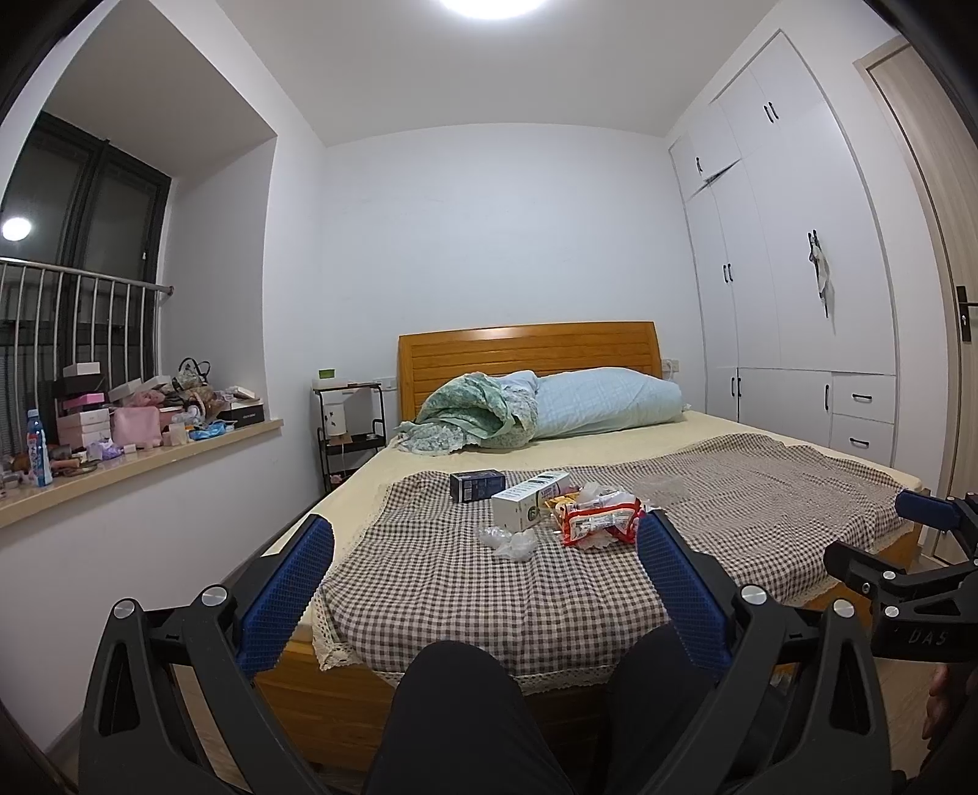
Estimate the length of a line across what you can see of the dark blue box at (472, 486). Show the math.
Physical size ≈ 14.4 cm
Endpoints: (449, 489), (505, 483)
Size in the image = √((505 − 449)² + (489 − 483)²) = 56 px
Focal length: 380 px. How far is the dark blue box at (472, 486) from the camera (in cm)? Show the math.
Distance from the camera = focal length × physical size ÷ size in the image = 380 × 14.4 ÷ 56 = 97.7 cm
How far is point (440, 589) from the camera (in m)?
0.530
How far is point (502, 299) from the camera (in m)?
2.412
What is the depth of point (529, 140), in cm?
231.0
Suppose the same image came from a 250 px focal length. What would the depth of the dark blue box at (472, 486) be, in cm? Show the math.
Distance from the camera = focal length × physical size ÷ size in the image = 250 × 14.4 ÷ 56 = 64.3 cm
